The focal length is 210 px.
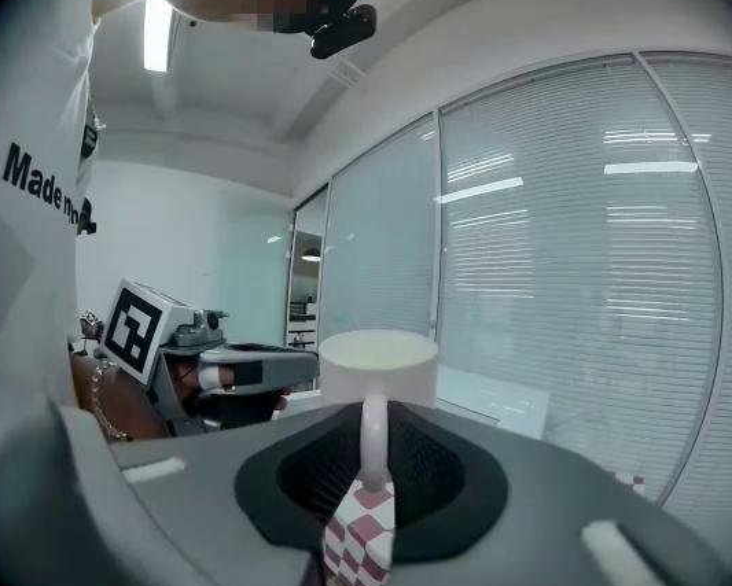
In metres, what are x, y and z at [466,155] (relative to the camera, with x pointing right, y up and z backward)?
(0.483, 0.691, -0.863)

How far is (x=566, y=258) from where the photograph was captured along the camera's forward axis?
1.733 ft

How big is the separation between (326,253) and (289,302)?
1341 mm

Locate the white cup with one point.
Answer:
[376,369]

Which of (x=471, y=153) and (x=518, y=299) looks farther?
(x=471, y=153)

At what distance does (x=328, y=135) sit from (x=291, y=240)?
4.953 feet

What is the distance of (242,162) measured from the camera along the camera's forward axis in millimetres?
2495

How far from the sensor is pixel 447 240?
0.91m

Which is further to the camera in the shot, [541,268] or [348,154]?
[348,154]

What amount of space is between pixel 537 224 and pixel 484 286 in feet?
1.04

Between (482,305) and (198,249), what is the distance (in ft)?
9.79

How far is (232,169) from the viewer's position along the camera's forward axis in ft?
7.93

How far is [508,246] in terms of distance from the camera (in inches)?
27.20

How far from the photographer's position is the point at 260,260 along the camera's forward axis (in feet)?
8.83

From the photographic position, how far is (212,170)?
88.68 inches

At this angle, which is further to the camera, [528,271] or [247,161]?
[247,161]

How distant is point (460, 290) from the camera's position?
830 mm

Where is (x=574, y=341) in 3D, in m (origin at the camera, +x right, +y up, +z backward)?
(0.686, -0.150, -0.483)
